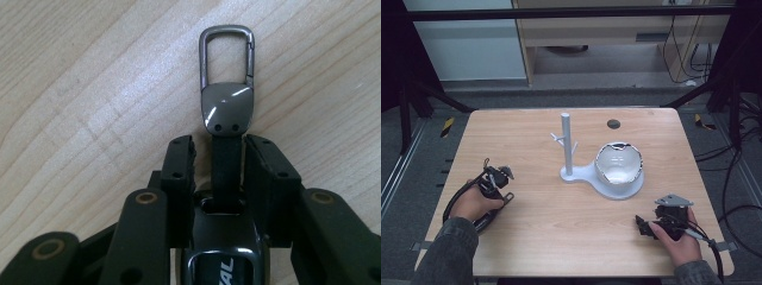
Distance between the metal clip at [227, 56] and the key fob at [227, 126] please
~3 centimeters

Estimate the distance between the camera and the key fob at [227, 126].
~9 centimeters

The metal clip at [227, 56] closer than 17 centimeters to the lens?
Yes

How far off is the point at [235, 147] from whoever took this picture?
~9 centimeters

